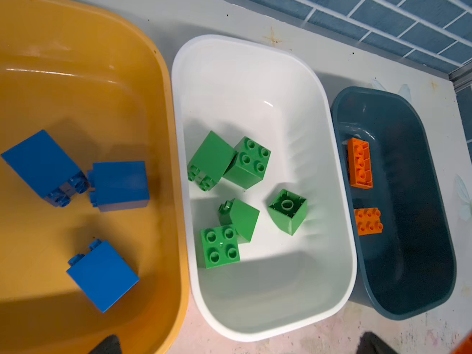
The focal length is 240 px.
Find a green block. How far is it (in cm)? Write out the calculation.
Position in the image: (212, 158)
Edges: (196, 182), (224, 141)
Span in the image = sqrt((224 - 196)^2 + (182 - 141)^2) = 50 px
Actual span ≈ 4.6 cm
Depth = focal length * actual span / span in the image = 240 * 4.6 / 50 = 22.1 cm
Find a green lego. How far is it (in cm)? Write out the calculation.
Position in the image: (246, 170)
Edges: (237, 184), (258, 144)
Span in the image = sqrt((258 - 237)^2 + (184 - 144)^2) = 45 px
Actual span ≈ 4.5 cm
Depth = focal length * actual span / span in the image = 240 * 4.5 / 45 = 24.0 cm
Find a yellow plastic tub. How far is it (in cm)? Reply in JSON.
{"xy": [18, 62], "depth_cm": 20.0}
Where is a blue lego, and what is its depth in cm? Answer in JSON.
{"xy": [37, 158], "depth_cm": 17.5}
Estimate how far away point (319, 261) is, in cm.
26.7
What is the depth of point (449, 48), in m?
0.476
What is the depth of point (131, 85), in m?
0.234
